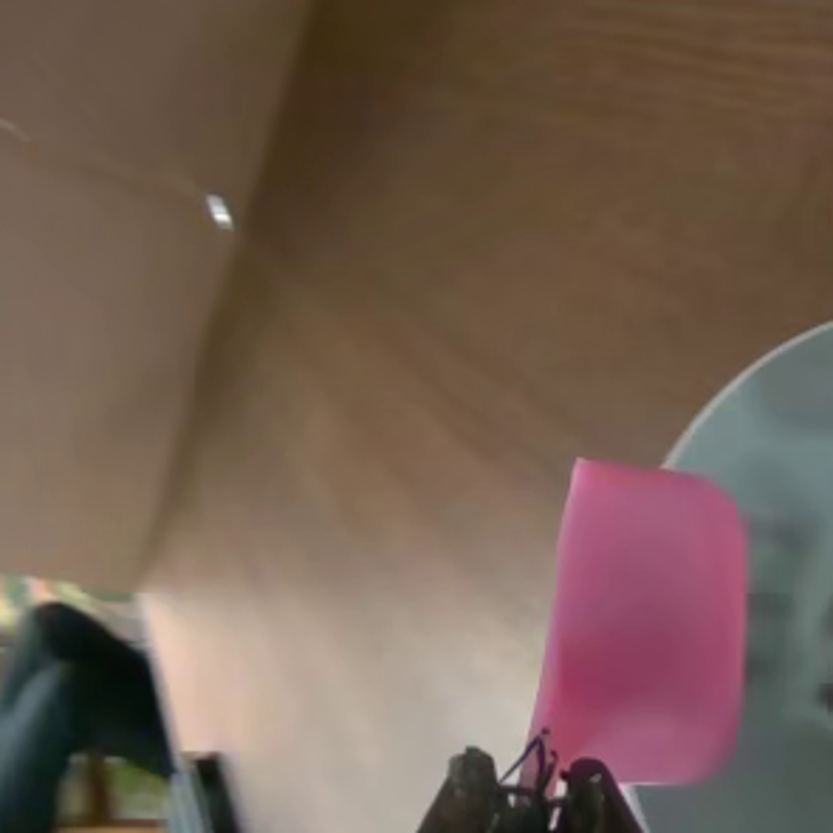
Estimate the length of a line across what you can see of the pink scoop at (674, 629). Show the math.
Physical size ≈ 2.3 cm
Opposite edges: (554, 612), (744, 640)
Apparent size = √((744 − 554)² + (640 − 612)²) = 192 px
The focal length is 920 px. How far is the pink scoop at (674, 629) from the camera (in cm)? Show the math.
Depth = focal length × physical size ÷ apparent size = 920 × 2.3 ÷ 192 = 11.0 cm
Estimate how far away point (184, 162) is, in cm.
81.3
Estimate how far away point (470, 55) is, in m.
0.522
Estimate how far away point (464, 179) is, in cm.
49.9
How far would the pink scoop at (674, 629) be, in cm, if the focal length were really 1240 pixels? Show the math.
Depth = focal length × physical size ÷ apparent size = 1240 × 2.3 ÷ 192 = 14.9 cm
